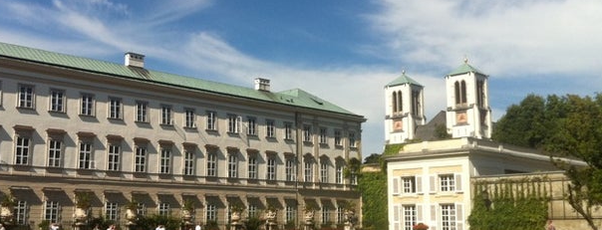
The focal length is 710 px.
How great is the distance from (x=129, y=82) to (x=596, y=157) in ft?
99.5

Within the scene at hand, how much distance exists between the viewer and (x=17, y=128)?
4352cm

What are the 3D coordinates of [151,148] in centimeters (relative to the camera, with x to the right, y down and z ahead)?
(-1066, 242, 5051)

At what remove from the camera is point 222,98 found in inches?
2182

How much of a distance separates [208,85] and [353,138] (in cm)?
1596

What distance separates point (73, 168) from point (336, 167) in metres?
25.6

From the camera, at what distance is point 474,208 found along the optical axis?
50.0 metres

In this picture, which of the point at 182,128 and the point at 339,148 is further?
the point at 339,148

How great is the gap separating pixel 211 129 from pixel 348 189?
15.7 meters

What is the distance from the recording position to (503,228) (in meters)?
48.4

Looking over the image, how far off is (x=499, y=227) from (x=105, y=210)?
26.6m

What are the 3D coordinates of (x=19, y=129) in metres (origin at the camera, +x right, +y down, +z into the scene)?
(-17.46, 0.93, 43.62)

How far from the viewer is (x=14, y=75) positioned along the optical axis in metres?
43.8

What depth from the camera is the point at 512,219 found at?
48.0 metres

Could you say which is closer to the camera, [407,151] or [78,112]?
[78,112]

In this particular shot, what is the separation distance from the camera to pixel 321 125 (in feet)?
208

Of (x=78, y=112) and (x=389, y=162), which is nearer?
(x=78, y=112)

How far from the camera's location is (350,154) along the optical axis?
215 feet

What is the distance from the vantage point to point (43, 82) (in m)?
45.2

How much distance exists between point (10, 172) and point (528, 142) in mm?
55370

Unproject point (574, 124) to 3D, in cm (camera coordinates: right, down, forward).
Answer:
(1440, 52, 3760)
